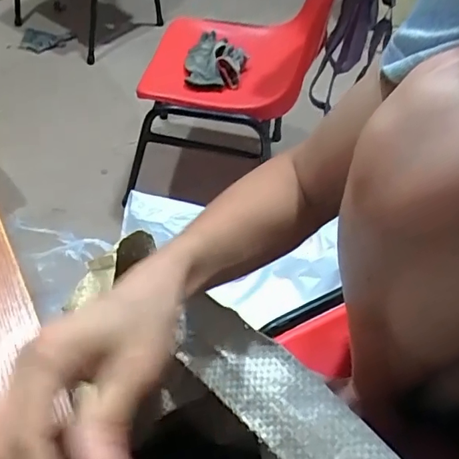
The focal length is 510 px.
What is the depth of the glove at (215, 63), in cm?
111.6
